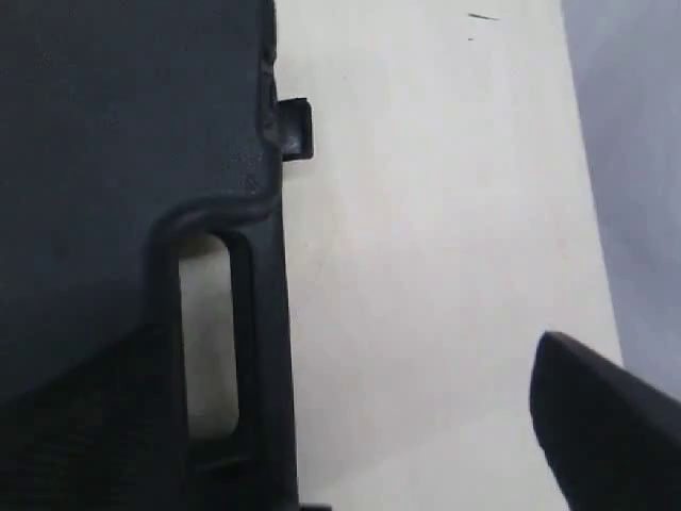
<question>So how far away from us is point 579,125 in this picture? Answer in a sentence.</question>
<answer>In camera coordinates, point 579,125 has a depth of 37.0 centimetres.</answer>
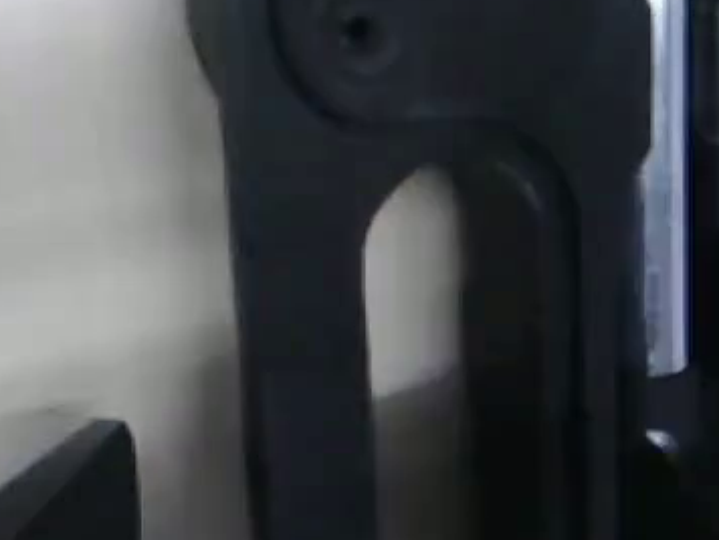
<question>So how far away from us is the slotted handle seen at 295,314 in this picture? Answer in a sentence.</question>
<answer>In camera coordinates, the slotted handle seen at 295,314 has a depth of 11.4 centimetres.</answer>
